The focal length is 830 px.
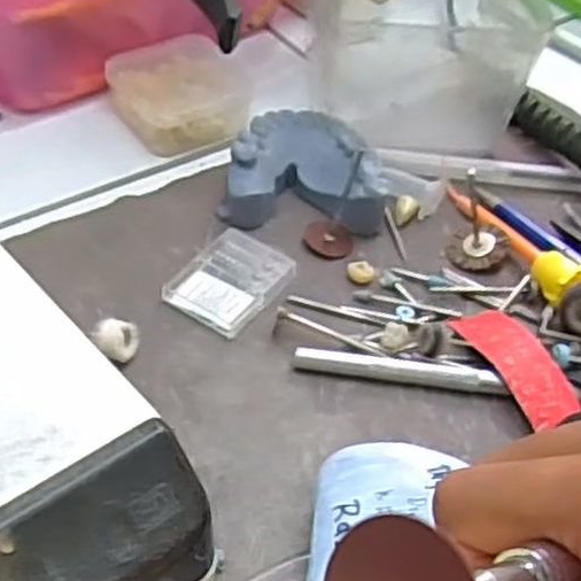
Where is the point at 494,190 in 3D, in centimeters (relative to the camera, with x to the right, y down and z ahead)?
(9.2, -4.2, 39.8)

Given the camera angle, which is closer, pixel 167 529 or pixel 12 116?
pixel 167 529

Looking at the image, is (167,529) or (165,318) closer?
(167,529)

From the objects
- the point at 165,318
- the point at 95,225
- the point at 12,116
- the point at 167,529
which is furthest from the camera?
the point at 12,116

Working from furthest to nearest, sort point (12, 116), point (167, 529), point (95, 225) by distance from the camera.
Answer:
point (12, 116) → point (95, 225) → point (167, 529)

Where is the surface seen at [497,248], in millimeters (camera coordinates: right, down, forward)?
(85, -15, 357)

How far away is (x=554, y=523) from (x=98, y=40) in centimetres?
33.2

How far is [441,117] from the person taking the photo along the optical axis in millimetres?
424

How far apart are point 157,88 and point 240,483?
0.693 ft

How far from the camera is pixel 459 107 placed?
424 mm

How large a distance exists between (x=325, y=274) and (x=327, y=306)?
18 millimetres

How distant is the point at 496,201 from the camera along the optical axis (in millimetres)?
380

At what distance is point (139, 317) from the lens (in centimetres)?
32.0

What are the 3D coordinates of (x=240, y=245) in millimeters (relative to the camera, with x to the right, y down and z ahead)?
(-21, -16, 346)

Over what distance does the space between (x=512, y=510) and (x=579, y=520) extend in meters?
0.01

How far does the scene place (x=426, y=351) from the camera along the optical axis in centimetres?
30.9

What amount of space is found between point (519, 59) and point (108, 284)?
0.21 metres

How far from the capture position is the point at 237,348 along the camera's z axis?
0.31 metres

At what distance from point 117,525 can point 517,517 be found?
92 mm

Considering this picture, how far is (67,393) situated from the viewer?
0.21m

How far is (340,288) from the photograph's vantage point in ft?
1.11

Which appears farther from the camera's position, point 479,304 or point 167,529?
point 479,304

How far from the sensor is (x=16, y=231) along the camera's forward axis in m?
0.34
